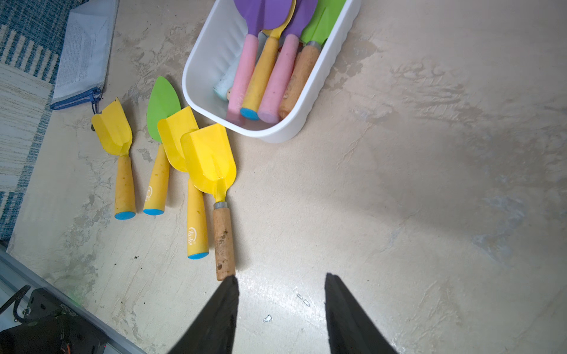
The along-axis distance from the fingertips to the yellow floor shovel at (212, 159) works out to 0.19 metres.
Seen from the wrist camera, the yellow floor shovel is offset from the fingertips by 0.10 metres to the left.
